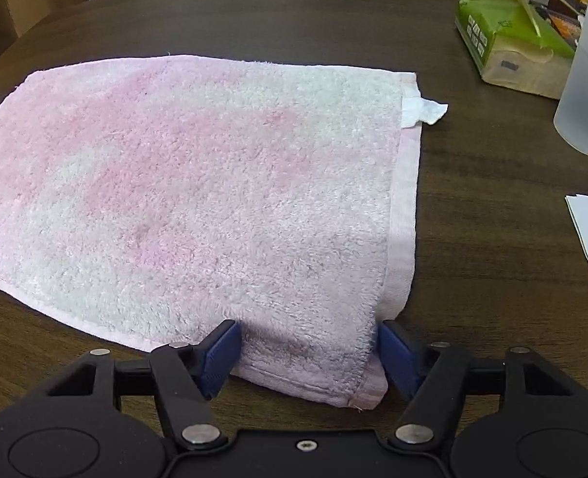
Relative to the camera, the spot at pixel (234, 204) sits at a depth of 0.212 meters.
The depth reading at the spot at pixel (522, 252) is 0.188 meters.
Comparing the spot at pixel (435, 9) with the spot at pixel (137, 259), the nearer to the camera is the spot at pixel (137, 259).
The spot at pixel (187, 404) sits 0.067 meters from the camera.
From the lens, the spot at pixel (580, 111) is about 0.218 meters away.
